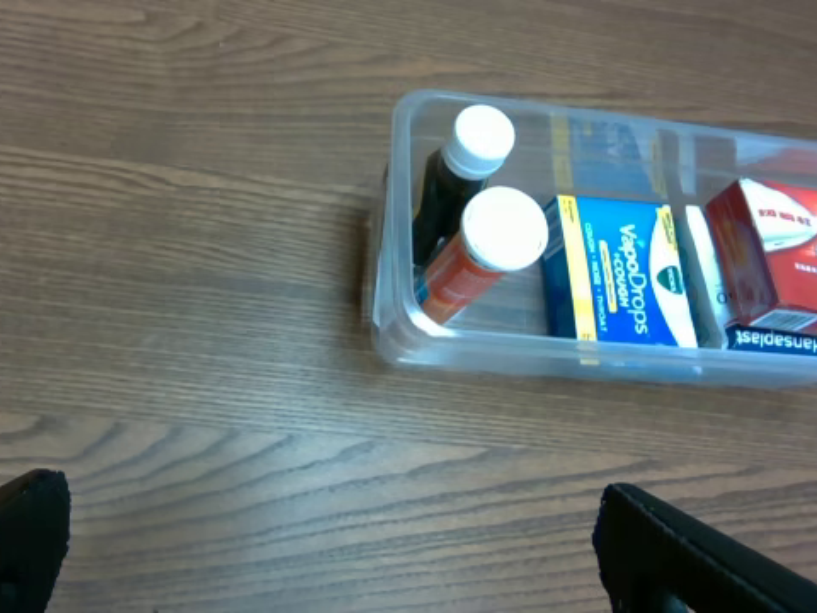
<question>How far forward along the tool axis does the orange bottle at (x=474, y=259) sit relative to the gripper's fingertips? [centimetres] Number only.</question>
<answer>13.2</answer>
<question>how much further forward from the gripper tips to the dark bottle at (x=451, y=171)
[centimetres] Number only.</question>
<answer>20.1</answer>
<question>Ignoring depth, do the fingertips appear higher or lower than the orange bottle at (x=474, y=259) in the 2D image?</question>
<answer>lower</answer>
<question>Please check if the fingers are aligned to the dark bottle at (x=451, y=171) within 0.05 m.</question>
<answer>no</answer>
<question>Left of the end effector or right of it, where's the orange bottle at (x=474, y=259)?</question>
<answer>right</answer>
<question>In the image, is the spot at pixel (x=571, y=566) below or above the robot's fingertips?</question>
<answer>below</answer>
